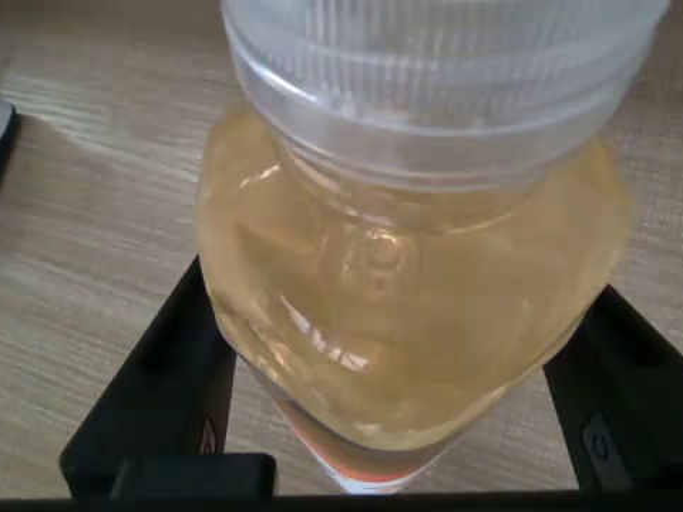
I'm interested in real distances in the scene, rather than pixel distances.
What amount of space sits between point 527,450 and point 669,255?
102mm

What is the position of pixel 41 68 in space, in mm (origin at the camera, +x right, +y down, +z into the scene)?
(-180, -113, 276)

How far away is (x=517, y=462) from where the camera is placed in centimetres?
19.1

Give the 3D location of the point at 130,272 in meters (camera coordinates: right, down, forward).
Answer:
(-0.108, 0.008, 0.237)

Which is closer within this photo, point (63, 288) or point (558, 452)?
point (558, 452)

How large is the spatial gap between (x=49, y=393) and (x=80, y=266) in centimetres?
6.5

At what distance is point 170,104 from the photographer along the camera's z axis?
0.256 metres

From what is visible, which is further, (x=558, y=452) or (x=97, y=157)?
(x=97, y=157)

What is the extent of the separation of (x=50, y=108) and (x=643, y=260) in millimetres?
320

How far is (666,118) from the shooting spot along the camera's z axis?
21.0cm

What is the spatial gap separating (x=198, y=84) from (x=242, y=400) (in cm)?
17.0

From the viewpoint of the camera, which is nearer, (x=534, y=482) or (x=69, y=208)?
(x=534, y=482)

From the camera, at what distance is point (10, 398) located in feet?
0.762

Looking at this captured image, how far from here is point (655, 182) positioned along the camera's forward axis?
0.671ft

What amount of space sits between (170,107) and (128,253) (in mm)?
84

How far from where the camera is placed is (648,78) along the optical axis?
0.706 feet

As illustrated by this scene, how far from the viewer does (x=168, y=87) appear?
0.258 metres

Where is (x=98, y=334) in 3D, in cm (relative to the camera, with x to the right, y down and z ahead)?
(-12.2, 4.0, 23.2)

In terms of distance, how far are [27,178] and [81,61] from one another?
7.6 cm

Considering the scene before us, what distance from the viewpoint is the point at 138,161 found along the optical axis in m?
0.251

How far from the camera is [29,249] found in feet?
0.819
